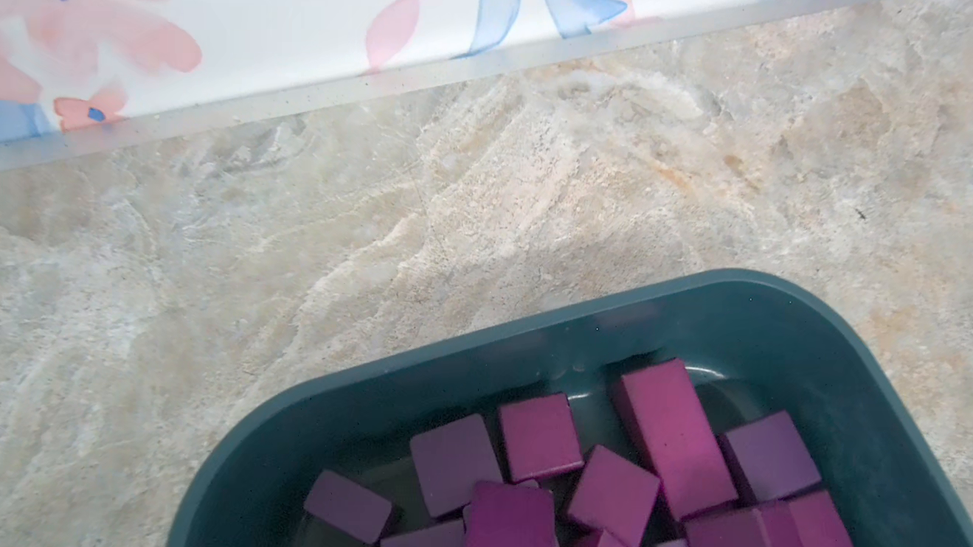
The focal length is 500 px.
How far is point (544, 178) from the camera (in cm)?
28.6
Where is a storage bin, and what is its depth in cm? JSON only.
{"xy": [903, 416], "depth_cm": 17.5}
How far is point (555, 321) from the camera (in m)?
0.179
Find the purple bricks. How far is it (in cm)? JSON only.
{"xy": [665, 431], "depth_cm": 20.4}
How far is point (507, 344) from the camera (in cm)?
17.9
